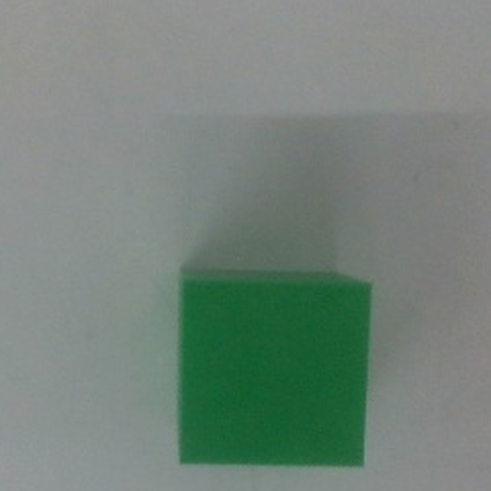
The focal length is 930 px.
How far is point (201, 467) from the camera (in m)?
0.293
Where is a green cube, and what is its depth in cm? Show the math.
Pixel: (275, 326)
Endpoints: (180, 366), (368, 370)
Size in the image = sqrt((368 - 180)^2 + (370 - 366)^2) = 188 px
True size ≈ 4.9 cm
Depth = focal length * true size / size in the image = 930 * 4.9 / 188 = 24.2 cm
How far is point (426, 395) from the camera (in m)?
0.292
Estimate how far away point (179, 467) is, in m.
0.293
